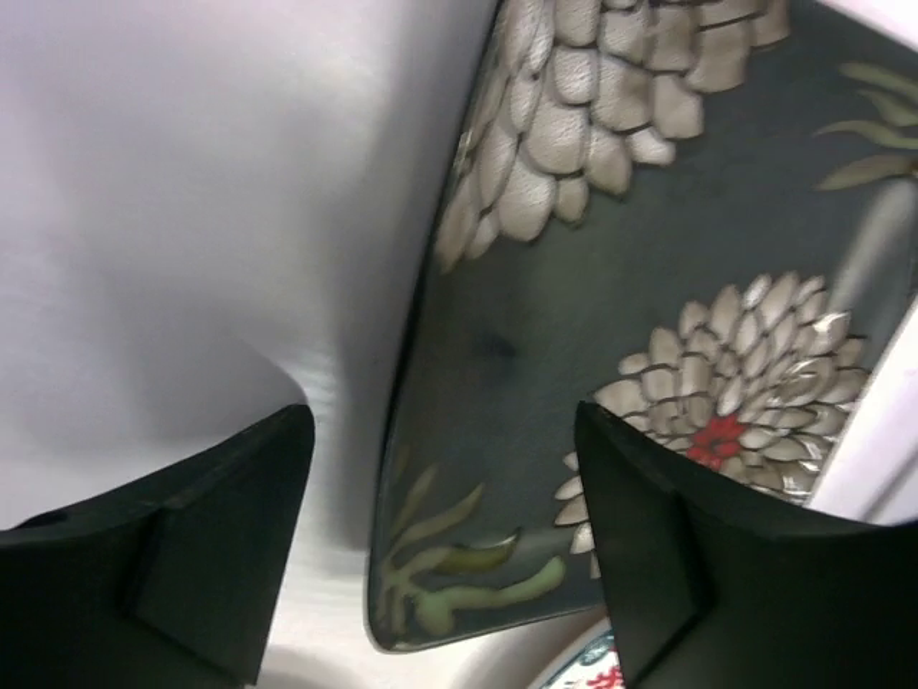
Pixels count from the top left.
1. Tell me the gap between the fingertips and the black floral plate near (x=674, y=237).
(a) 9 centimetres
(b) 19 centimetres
(a)
